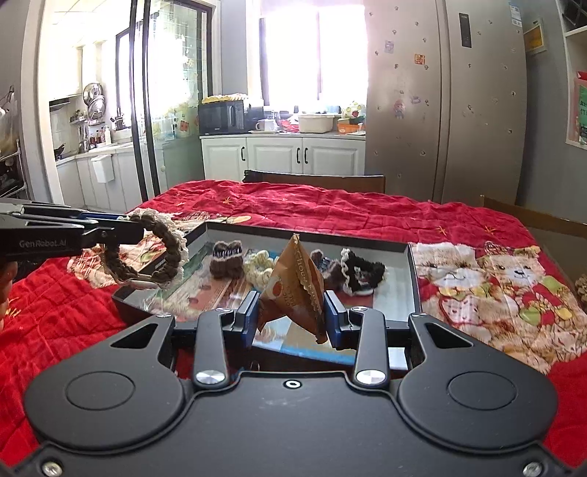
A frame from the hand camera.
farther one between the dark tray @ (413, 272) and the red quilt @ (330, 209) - the red quilt
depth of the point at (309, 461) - 3.3 centimetres
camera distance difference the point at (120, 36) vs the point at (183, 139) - 37.8 centimetres
